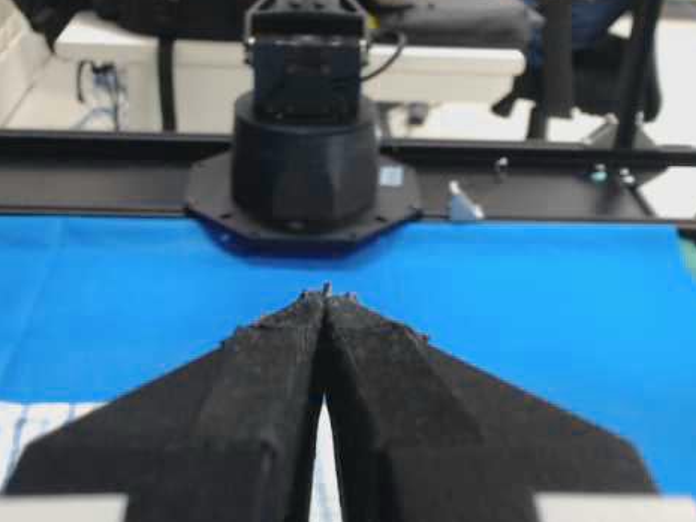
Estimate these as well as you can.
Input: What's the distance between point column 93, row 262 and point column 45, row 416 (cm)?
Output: approx. 20.0 cm
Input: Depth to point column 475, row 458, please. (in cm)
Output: approx. 7.9 cm
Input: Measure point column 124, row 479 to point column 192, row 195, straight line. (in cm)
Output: approx. 77.9 cm
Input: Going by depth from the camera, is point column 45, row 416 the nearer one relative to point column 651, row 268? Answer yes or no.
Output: yes
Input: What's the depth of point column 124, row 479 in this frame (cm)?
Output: approx. 7.5 cm
